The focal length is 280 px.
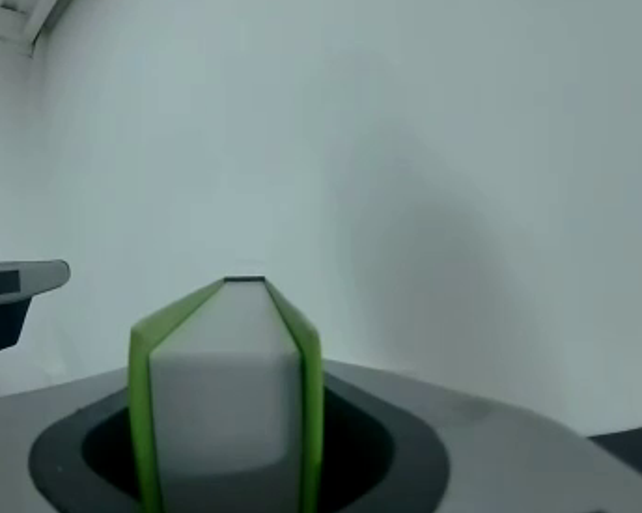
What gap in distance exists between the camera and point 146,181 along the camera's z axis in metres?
0.731

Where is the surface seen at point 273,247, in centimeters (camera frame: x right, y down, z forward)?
(-9.9, -1.9, 59.5)

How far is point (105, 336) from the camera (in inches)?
37.14

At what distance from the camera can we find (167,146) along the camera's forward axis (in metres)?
0.684

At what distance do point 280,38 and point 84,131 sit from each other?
0.991m

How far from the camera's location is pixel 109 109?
778 mm

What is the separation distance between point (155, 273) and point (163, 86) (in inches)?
23.18

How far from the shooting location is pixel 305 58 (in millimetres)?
513

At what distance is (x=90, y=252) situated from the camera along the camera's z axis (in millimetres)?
916

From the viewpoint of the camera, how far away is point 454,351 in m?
0.492

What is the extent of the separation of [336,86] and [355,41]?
3.91 inches

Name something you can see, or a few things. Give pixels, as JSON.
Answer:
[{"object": "book", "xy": [223, 467]}]

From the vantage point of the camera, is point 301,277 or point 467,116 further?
point 301,277

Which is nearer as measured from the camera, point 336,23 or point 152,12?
point 336,23

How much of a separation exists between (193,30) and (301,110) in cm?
47.5

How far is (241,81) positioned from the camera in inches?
22.50

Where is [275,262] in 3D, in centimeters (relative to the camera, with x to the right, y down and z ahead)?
(-9.6, 1.3, 59.9)

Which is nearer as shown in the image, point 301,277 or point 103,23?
point 301,277
